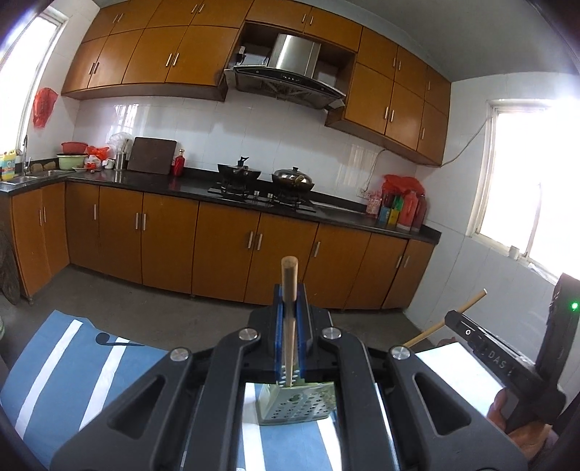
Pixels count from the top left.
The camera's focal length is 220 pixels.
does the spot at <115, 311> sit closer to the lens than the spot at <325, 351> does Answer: No.
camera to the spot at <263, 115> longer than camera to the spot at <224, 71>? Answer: Yes.
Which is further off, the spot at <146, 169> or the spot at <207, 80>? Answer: The spot at <146, 169>.
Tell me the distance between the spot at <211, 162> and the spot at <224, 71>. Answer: Roughly 0.783 meters.
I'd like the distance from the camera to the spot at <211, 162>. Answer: Roughly 1.731 meters.
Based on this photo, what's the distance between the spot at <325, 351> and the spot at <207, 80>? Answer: Roughly 1.683 meters.
